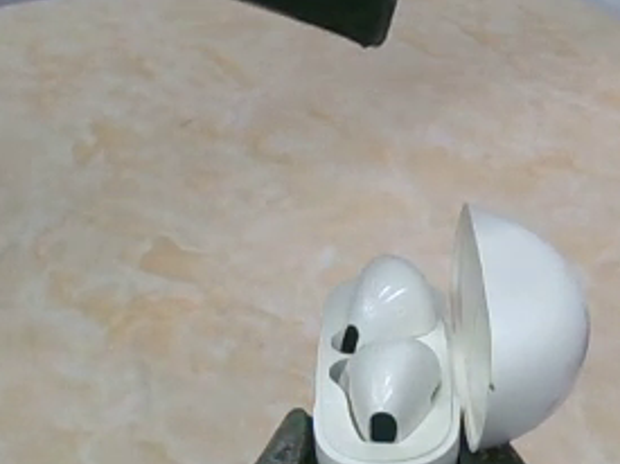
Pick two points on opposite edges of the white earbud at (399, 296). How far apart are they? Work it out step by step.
Real span ≈ 1.3 cm
Edge pixels: (348, 309), (432, 288)
Span in pixels = √((432 - 348)² + (309 - 288)²) = 87 px
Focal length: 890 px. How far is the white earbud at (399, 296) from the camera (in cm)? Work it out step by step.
Depth = focal length × real span / span in pixels = 890 × 1.3 / 87 = 13.3 cm
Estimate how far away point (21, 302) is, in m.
0.410
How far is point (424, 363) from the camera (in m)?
0.124
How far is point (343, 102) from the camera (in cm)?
58.3
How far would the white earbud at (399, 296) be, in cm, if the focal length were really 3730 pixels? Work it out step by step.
Depth = focal length × real span / span in pixels = 3730 × 1.3 / 87 = 55.7 cm
